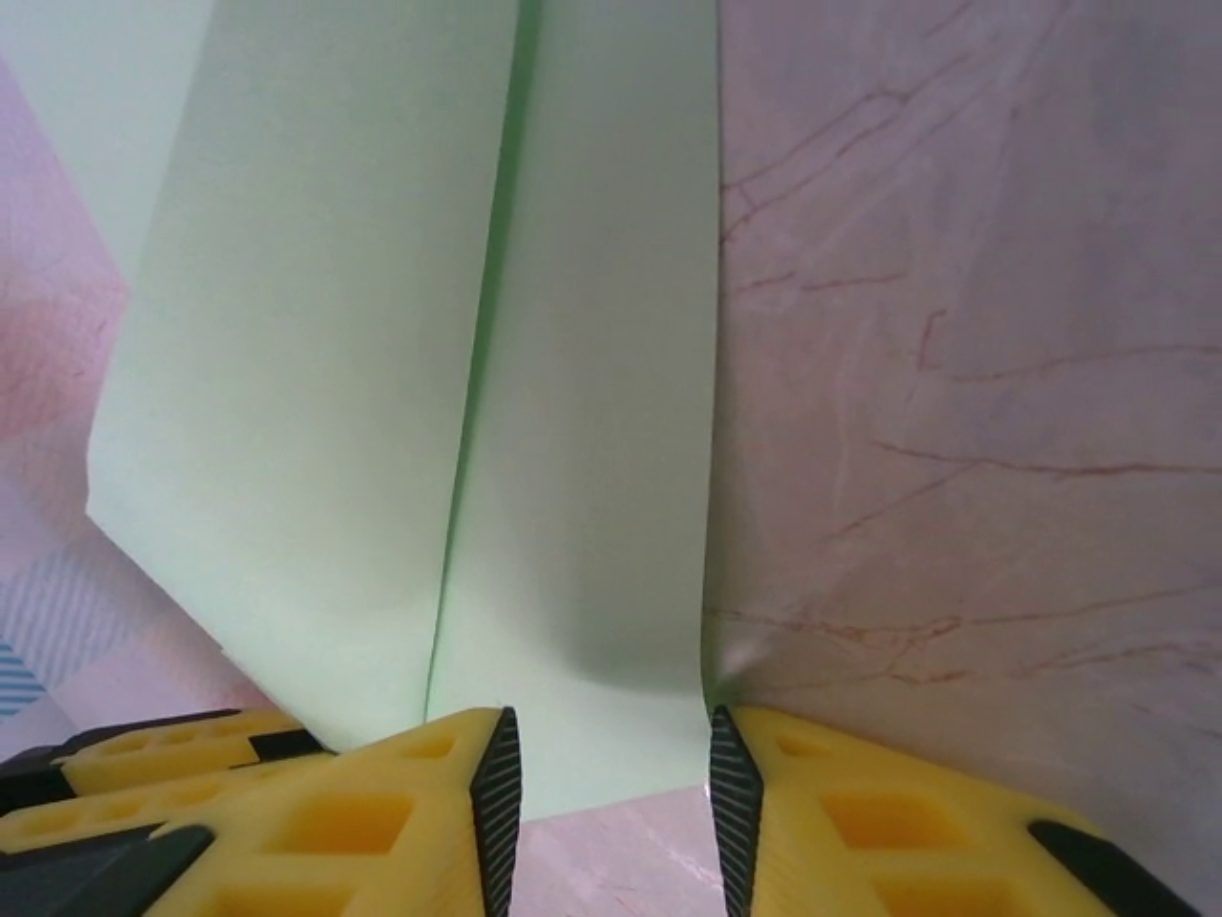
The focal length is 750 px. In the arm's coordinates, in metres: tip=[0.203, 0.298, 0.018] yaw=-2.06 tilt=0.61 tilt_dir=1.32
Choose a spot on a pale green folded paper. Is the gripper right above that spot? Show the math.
Pale green folded paper: at (573, 383)
Spot straight below the gripper: (655, 689)
Offset right in the image ≈ -0.010 m
Offset up in the image ≈ 0.043 m
Image right, in the arm's axes = (cos(yaw), sin(yaw)) = (cos(-2.06), sin(-2.06)) = (-0.470, -0.883)
Image up, in the arm's axes = (-sin(yaw), cos(yaw)) = (0.883, -0.470)
Move = offset right × image right + offset up × image up = -0.010 × (-0.470, -0.883) + 0.043 × (0.883, -0.470) = (0.043, -0.011) m
Target = tip + move = (0.203, 0.298) + (0.043, -0.011) = (0.246, 0.287) m
Distance to move = √(0.043² + (-0.011)²) = 0.044 m
Lined up (within 0.02 m)? 0.044 ≥ 0.02, so no
